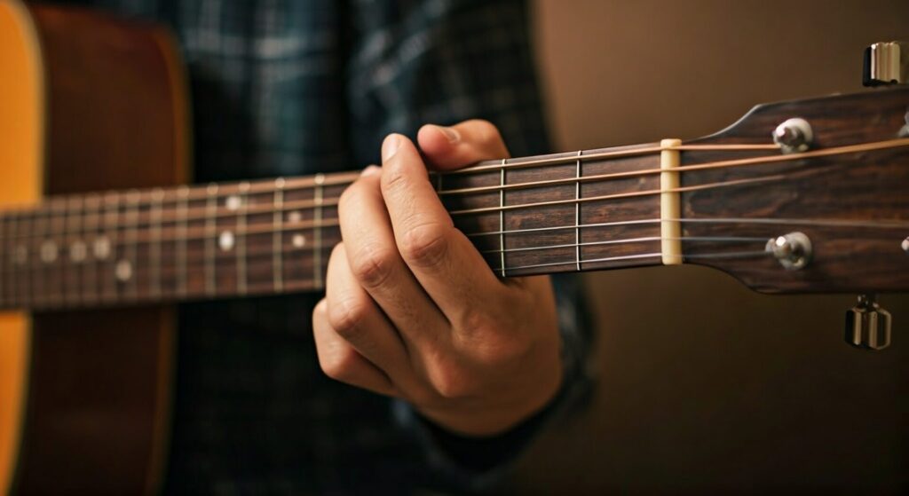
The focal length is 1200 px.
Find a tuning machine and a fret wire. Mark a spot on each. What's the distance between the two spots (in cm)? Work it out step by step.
Tuning machine: at (868, 325), depth ≈ 40.4 cm
Fret wire: at (577, 212), depth ≈ 44.6 cm
Offset in the image plane ≈ 10.1 cm
Depth offset = 44.6 - 40.4 = 4.2 cm
Distance = √(offset in the image plane² + depth offset²) = √(10.1² + 4.2²) = 10.9 cm
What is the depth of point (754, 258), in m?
0.419
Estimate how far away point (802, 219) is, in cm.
41.0
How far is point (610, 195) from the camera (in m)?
0.438
